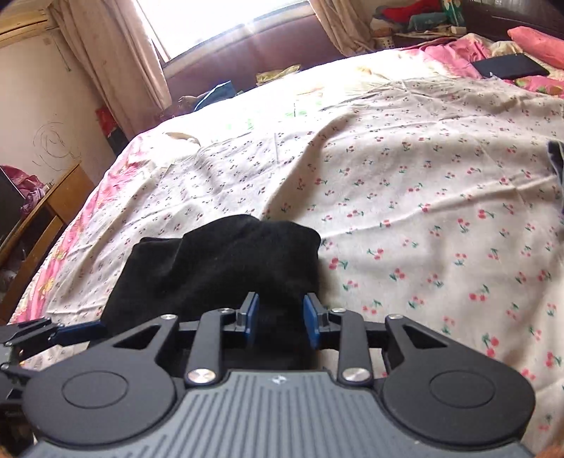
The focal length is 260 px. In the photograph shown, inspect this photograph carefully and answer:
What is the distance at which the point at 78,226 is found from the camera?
72.1 cm

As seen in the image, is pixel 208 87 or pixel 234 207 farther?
pixel 208 87

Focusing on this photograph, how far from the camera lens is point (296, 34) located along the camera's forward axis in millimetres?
1548

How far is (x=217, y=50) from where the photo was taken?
1.678 meters

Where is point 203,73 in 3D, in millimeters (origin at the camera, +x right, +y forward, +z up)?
(-603, 1765, 1308)

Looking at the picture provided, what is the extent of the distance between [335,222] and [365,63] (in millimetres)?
727

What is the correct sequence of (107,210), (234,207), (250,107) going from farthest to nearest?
(250,107) > (107,210) > (234,207)

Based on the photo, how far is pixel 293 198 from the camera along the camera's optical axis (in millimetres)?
332

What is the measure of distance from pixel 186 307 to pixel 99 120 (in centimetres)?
260.0

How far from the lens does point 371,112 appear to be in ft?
1.436

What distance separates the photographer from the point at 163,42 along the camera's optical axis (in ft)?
5.711

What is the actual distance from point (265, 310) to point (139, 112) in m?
2.355

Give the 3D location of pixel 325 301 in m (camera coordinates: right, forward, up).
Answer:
(0.038, 0.208, -0.054)

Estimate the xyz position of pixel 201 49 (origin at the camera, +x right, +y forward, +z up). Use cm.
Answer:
(-64.0, 170.6, 154.2)

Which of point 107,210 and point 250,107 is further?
point 250,107

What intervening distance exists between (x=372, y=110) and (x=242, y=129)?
1.035ft

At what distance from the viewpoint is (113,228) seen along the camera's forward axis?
47.4 centimetres

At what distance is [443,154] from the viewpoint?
0.886ft

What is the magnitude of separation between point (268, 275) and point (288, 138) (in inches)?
12.83

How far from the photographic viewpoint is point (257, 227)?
243 millimetres

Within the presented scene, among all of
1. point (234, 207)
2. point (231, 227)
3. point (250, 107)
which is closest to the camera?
point (231, 227)

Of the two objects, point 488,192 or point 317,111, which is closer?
point 488,192

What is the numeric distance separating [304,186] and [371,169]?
92mm
